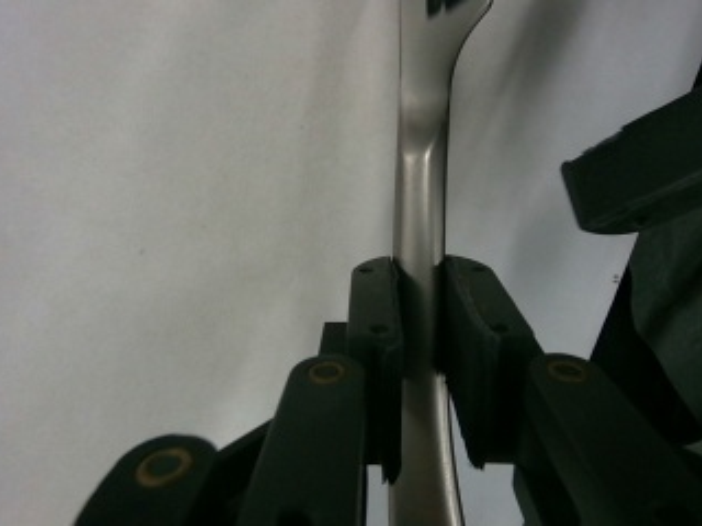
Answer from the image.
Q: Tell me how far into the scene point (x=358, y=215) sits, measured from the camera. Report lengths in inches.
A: 5.6
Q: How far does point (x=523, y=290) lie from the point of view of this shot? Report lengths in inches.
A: 6.0
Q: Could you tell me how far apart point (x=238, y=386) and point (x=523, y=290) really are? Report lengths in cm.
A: 9.3
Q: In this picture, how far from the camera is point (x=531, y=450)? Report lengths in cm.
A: 6.6
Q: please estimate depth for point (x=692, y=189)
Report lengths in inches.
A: 3.3
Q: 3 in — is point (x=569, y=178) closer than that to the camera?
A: nope
